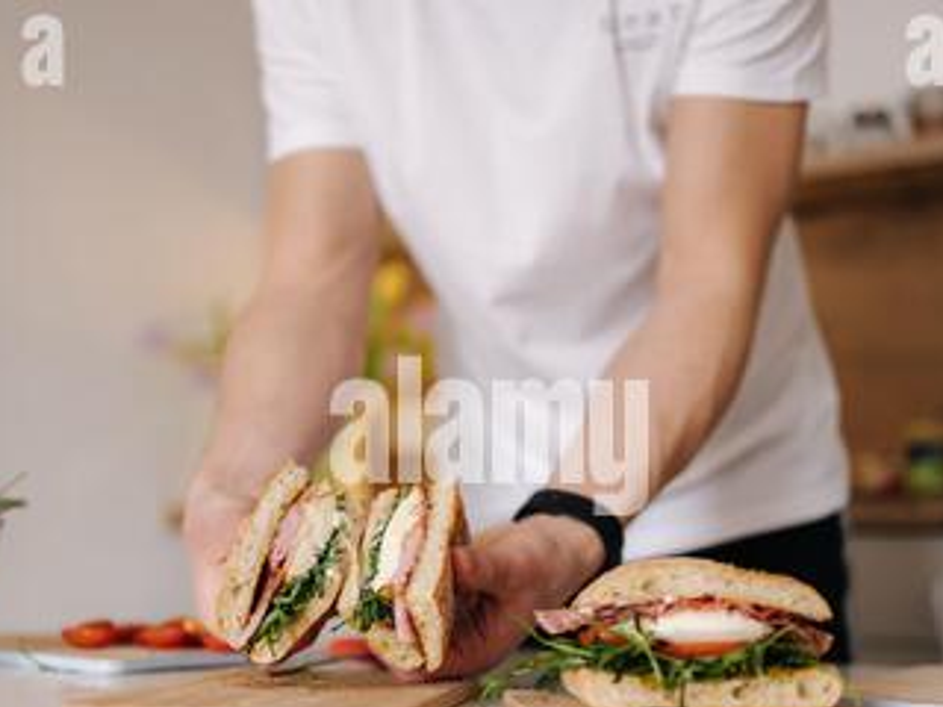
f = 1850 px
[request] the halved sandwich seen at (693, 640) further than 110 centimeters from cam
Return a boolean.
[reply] False
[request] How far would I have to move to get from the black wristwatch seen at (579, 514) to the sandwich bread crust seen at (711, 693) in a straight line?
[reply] A string stretched from the black wristwatch seen at (579, 514) to the sandwich bread crust seen at (711, 693) would measure 17.2 centimeters.
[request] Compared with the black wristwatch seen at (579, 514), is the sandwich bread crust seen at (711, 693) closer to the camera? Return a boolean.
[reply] True
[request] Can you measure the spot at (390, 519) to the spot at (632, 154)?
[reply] The spot at (390, 519) and the spot at (632, 154) sit about 45.8 centimeters from each other.
